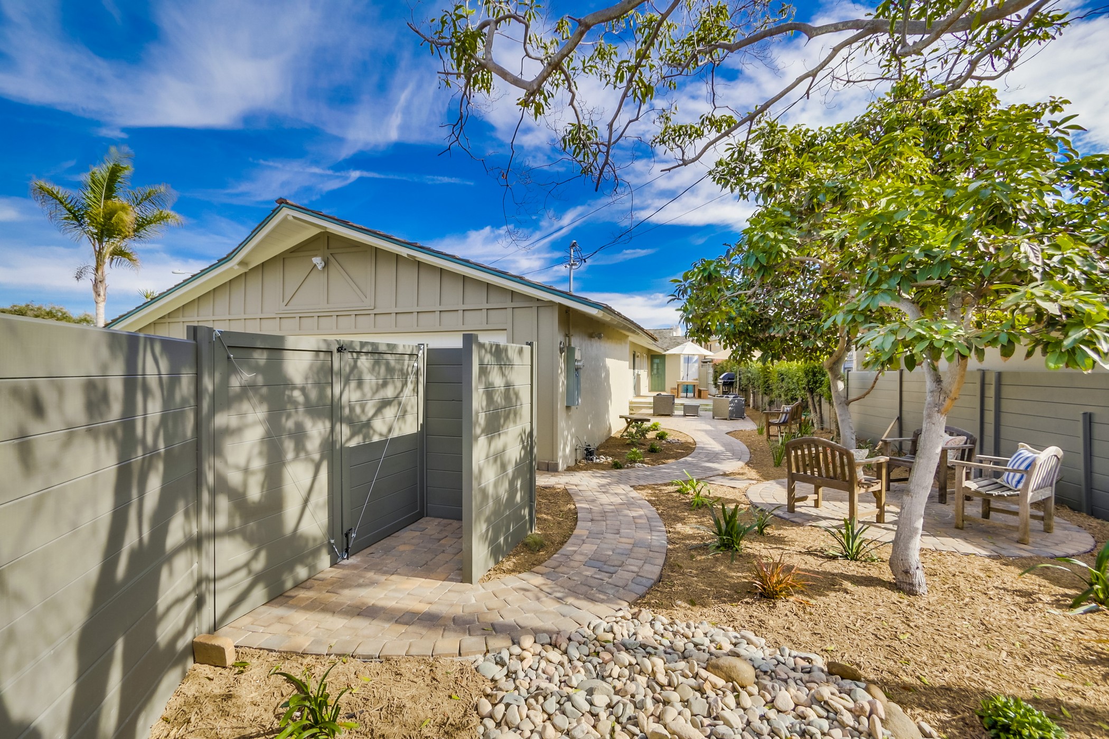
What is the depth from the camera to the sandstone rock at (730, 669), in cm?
254.7
